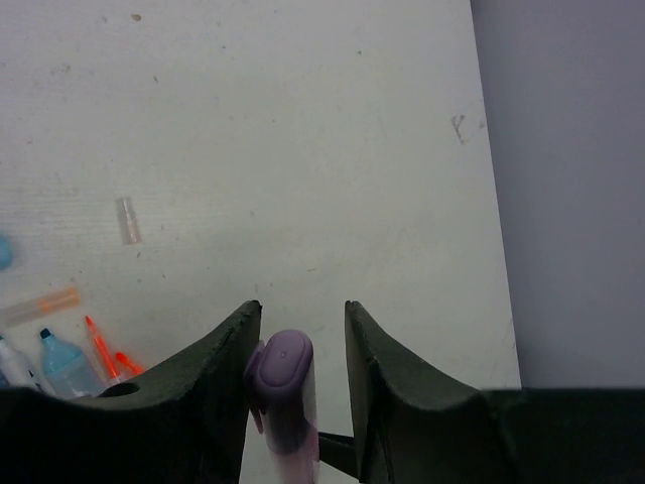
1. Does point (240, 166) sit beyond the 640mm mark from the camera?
No
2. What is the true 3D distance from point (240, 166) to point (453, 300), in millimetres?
About 346mm
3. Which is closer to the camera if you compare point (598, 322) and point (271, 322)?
Point (271, 322)
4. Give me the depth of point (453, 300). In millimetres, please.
About 538mm
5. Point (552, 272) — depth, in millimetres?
About 640mm
